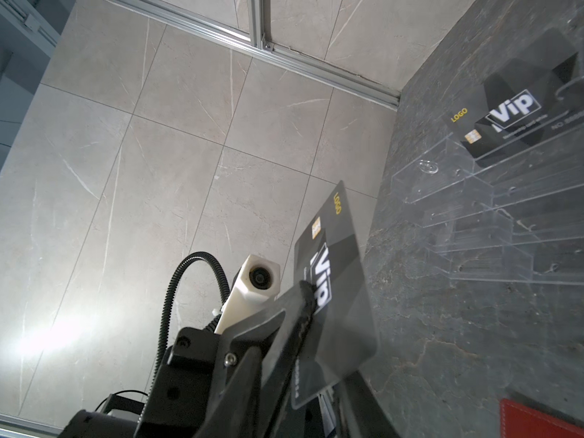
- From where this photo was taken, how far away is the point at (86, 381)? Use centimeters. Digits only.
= 58.8
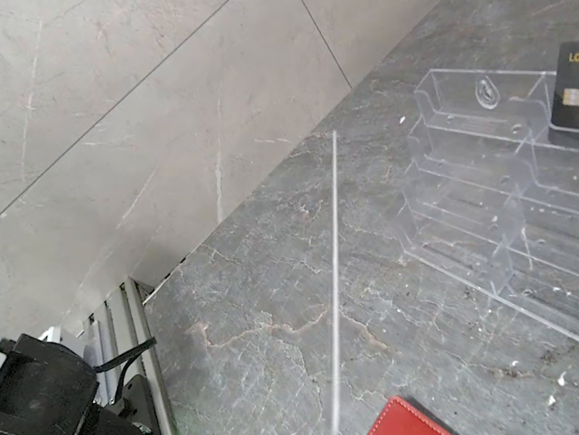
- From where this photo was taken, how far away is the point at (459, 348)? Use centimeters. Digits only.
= 30.5
